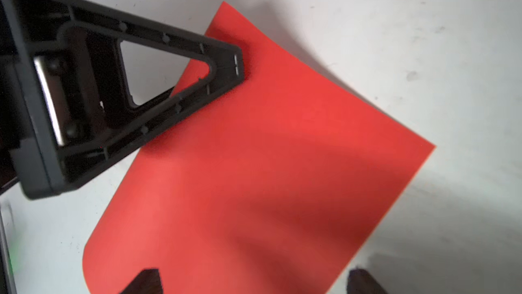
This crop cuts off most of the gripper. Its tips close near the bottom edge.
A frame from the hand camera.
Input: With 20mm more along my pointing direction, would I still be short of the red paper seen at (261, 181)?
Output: yes
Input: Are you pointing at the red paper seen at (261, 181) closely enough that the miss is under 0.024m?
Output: yes
